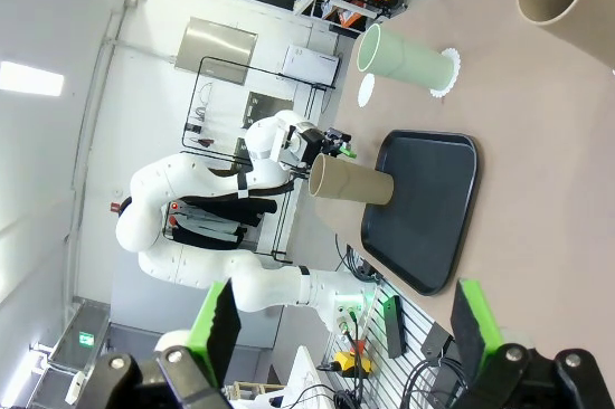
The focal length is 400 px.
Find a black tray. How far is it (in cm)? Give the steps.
Pixel: (414, 234)
Opposite edges: (401, 277), (437, 133)
Size in pixels = √((437 − 401)² + (277 − 133)²) = 148 px
Actual size ≈ 26.5 cm
Depth = focal length × actual size ÷ size in pixels = 400 × 26.5 ÷ 148 = 71.6 cm
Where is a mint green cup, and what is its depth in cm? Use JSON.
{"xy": [386, 55], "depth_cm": 64.0}
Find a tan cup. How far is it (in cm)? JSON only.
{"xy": [595, 10], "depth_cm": 25.0}
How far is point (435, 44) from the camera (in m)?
0.761
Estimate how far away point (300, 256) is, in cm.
436.2
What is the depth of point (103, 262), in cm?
434.6
